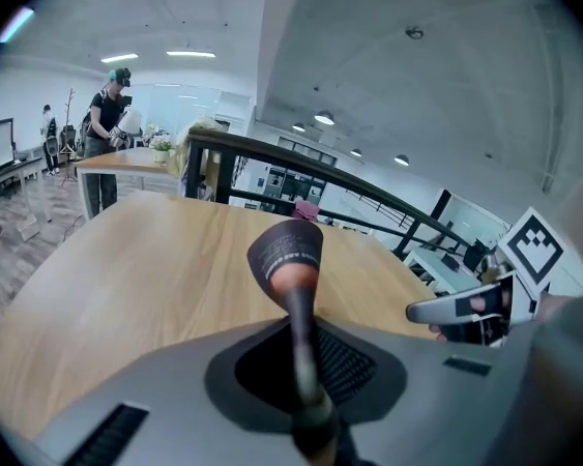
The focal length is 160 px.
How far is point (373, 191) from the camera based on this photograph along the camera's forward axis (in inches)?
31.68

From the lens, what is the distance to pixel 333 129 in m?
5.548

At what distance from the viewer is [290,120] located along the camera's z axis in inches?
212.11

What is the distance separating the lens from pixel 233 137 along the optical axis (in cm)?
56.1

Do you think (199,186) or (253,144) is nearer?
(253,144)

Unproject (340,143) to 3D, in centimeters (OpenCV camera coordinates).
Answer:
(203.8, -383.9, 595.0)

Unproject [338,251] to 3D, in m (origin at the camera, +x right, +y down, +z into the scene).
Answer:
(0.168, 0.065, 0.542)

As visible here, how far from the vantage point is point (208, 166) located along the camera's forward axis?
2.187 feet

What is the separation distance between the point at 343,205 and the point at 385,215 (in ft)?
6.970

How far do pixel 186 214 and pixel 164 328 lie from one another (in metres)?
0.358

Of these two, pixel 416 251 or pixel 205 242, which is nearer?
pixel 205 242

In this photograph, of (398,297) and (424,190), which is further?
(424,190)

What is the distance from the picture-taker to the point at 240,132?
13.749 ft

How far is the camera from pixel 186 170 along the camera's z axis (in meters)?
0.595

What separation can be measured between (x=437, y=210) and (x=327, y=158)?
4.912 meters

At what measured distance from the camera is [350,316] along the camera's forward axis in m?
0.293

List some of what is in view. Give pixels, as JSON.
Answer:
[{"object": "person", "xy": [106, 128]}]

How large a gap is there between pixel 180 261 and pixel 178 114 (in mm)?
5244
